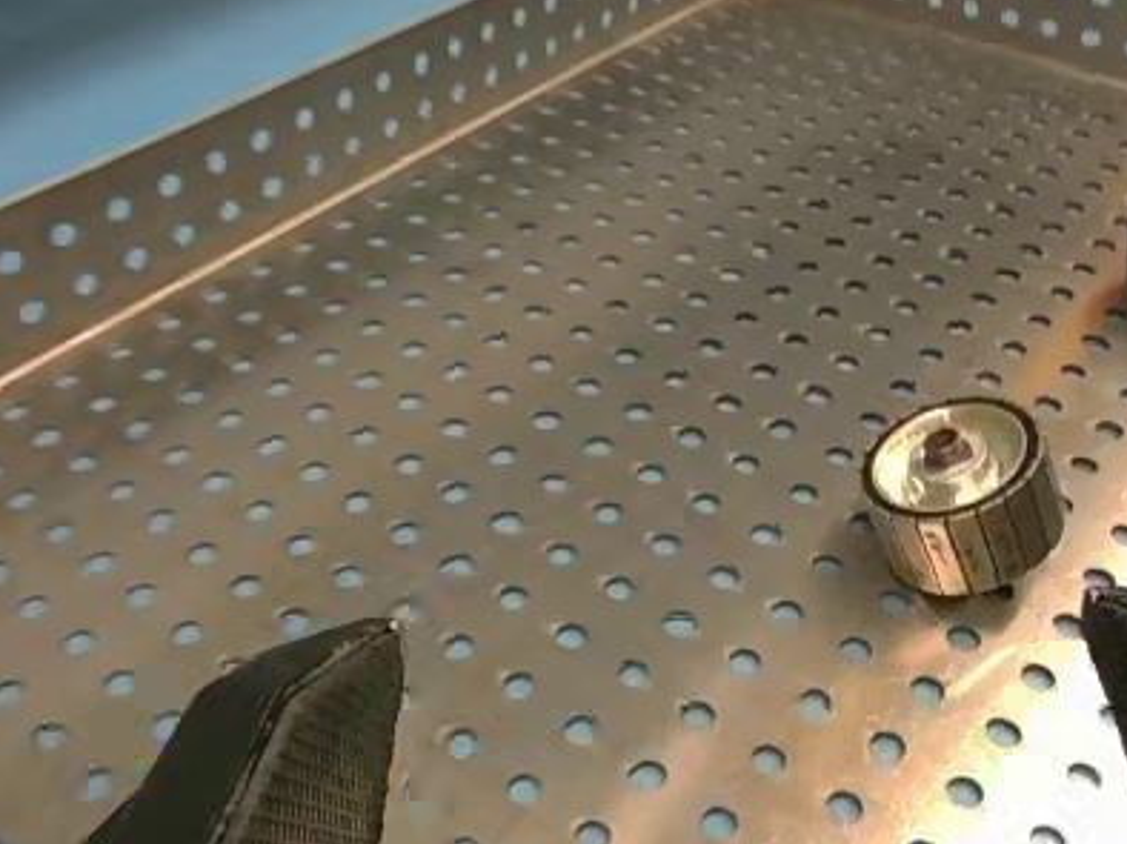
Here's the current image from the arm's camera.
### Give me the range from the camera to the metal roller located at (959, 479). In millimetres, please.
232

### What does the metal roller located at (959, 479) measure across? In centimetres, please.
3.7

